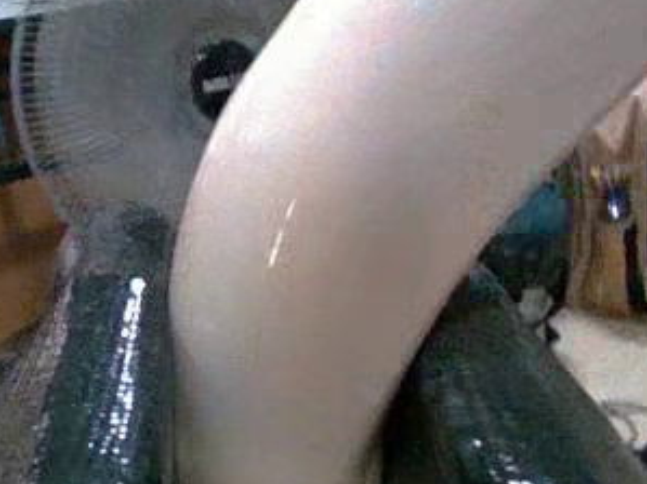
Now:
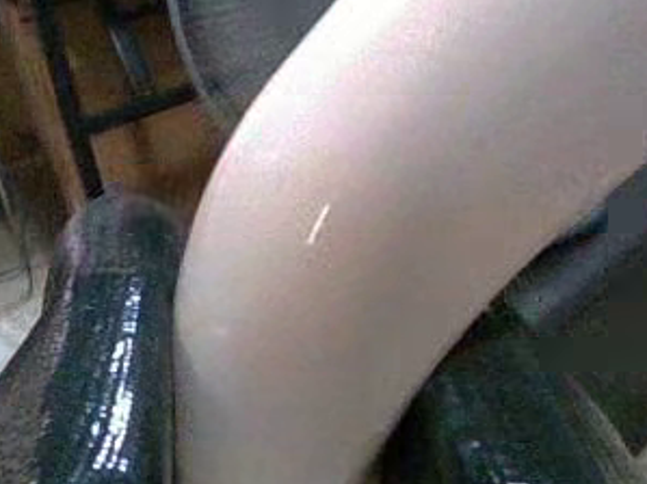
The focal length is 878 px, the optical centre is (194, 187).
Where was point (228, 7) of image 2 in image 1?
[68, 99]
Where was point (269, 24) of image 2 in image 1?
[102, 117]
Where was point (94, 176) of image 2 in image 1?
out of view
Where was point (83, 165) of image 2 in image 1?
out of view
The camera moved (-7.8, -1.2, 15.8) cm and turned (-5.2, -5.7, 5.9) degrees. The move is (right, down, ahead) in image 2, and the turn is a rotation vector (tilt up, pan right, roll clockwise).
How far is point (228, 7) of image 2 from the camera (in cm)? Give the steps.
Same point in image 1: (68, 99)
Lens distortion: small
Corrected for the turn = (68, 99) rotated by (5.2, 5.7, -5.9) degrees = (143, 28)
Shift in x = 143 - 228 = -85 px
Pixels from centre = 143 - 194 = -51 px
Depth = (focal length * move right - pixels from centre * move ahead) / shift = (878 * (-7.8) - (-51) * 15.8) / (-85) = (-6848.4 - (-805.8)) / (-85) = -6042.6 / (-85) = 71.1 cm
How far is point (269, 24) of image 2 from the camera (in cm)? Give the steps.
Same point in image 1: (102, 117)
Lens distortion: small
Corrected for the turn = (102, 117) rotated by (5.2, 5.7, -5.9) degrees = (178, 42)
Shift in x = 178 - 269 = -91 px
Pixels from centre = 178 - 194 = -16 px
Depth = (focal length * move right - pixels from centre * move ahead) / shift = (878 * (-7.8) - (-16) * 15.8) / (-91) = (-6848.4 - (-252.8)) / (-91) = -6595.6 / (-91) = 72.5 cm
